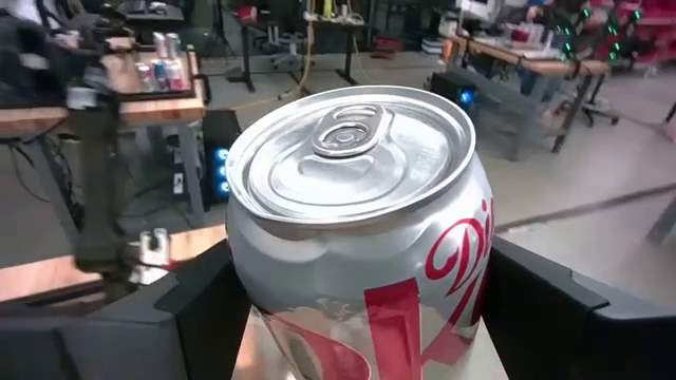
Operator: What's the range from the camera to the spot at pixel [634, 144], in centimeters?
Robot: The camera is 360.8 cm from the spot at pixel [634, 144].
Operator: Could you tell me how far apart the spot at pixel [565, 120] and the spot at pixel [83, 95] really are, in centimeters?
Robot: About 363.8 cm, straight-line.
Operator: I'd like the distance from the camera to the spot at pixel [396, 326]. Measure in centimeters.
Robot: 6.9 cm from the camera.
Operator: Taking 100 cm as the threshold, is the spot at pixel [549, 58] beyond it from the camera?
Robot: yes
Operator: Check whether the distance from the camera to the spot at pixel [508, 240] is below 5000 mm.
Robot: yes
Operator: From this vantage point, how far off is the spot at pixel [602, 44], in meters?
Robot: Somewhere near 2.838 m.
